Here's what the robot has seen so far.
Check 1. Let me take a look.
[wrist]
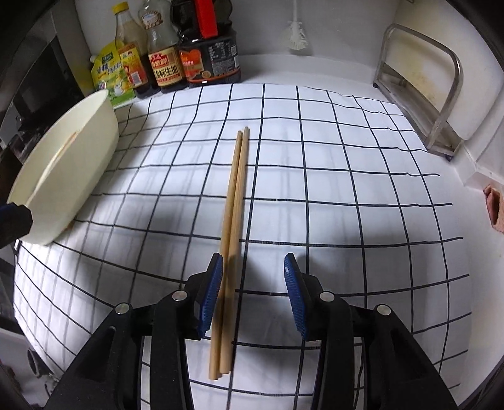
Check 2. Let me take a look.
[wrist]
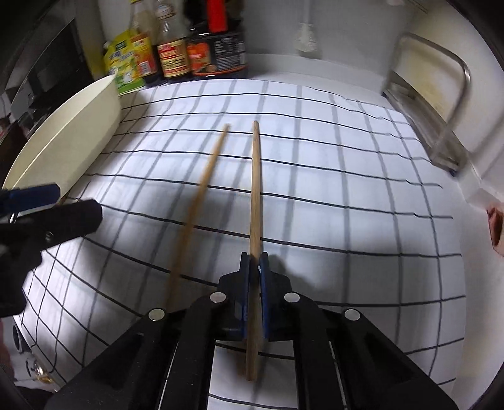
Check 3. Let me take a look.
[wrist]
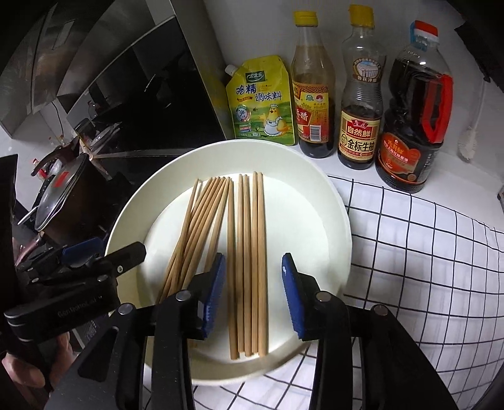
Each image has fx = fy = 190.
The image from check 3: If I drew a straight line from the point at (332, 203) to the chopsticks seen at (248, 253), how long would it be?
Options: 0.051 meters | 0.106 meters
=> 0.106 meters
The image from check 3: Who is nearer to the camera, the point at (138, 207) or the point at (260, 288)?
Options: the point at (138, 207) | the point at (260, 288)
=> the point at (260, 288)
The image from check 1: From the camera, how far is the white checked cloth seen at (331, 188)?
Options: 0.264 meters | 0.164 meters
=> 0.164 meters
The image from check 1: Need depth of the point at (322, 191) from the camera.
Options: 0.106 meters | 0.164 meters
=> 0.164 meters
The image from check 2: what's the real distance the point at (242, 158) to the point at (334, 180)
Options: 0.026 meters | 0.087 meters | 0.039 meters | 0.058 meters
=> 0.087 meters
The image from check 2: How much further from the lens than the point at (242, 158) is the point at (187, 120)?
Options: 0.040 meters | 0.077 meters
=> 0.040 meters
